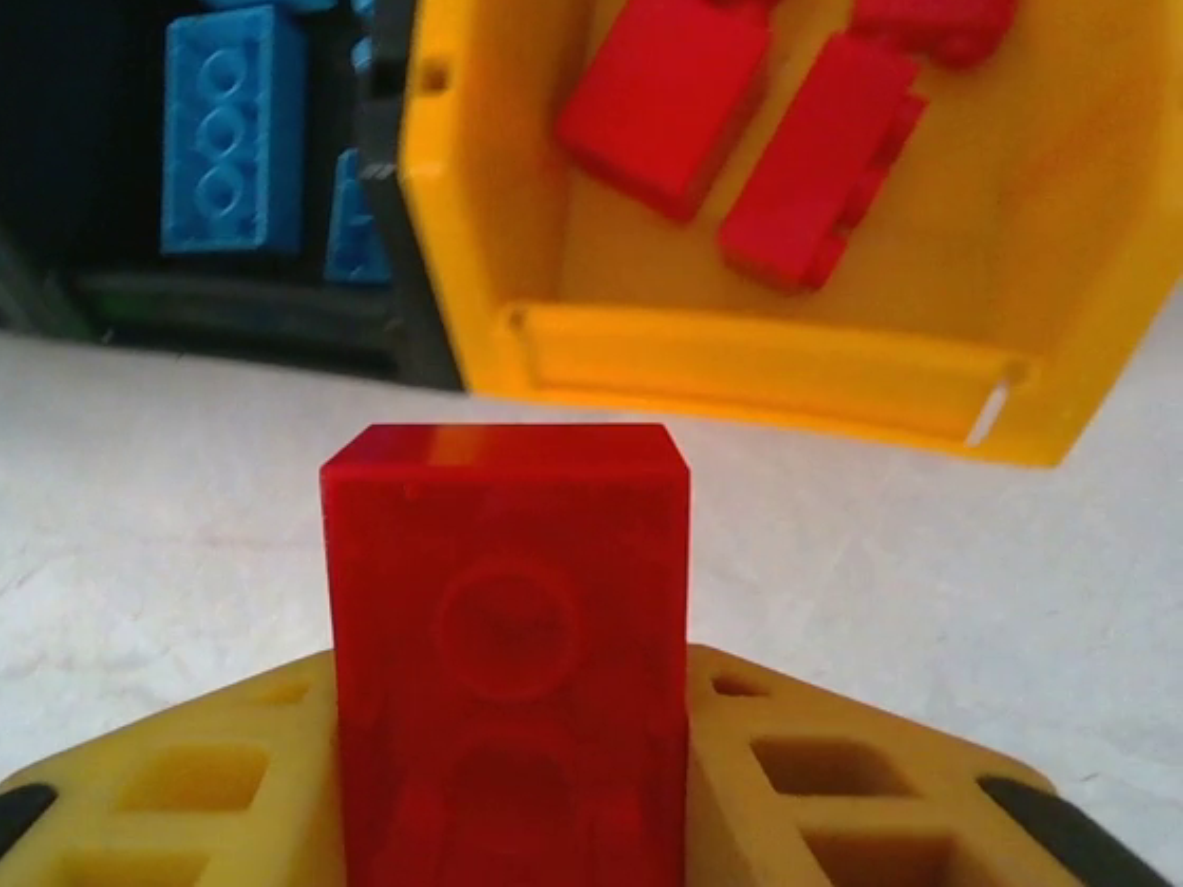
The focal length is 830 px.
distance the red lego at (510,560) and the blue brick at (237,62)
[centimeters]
19.6
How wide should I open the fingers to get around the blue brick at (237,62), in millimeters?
37
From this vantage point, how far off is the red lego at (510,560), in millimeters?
69
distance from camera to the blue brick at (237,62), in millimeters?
221
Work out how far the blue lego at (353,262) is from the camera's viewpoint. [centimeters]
21.1
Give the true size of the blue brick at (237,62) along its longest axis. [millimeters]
65
